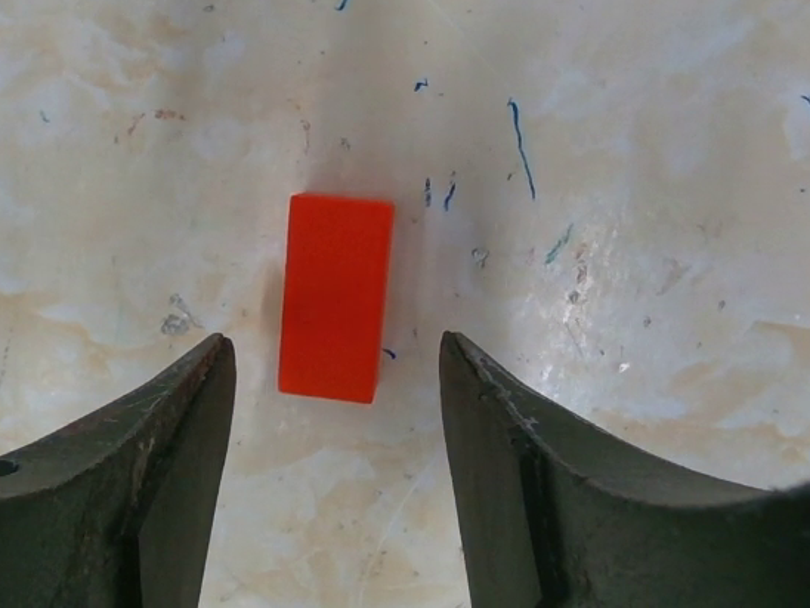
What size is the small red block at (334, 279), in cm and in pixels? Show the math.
True size ≈ 5.0 cm
Endpoints: (325, 396), (342, 197)
Size in the image = sqrt((342 - 325)^2 + (396 - 197)^2) = 200 px
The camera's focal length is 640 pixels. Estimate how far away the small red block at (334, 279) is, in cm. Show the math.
Distance = focal length * true size / size in the image = 640 * 5.0 / 200 = 16.0 cm
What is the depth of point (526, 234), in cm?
16.0
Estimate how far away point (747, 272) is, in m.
0.156
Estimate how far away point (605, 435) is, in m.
0.088
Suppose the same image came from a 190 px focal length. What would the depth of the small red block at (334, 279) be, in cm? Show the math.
Distance = focal length * true size / size in the image = 190 * 5.0 / 200 = 4.8 cm
